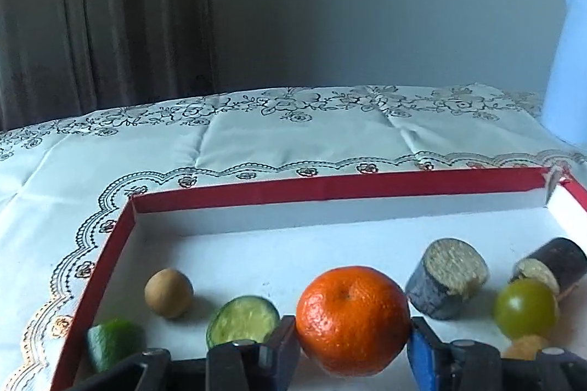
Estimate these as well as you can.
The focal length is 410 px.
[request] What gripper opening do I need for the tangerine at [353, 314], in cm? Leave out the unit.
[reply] 3.9
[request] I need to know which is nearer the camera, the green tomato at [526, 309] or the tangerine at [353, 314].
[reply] tangerine
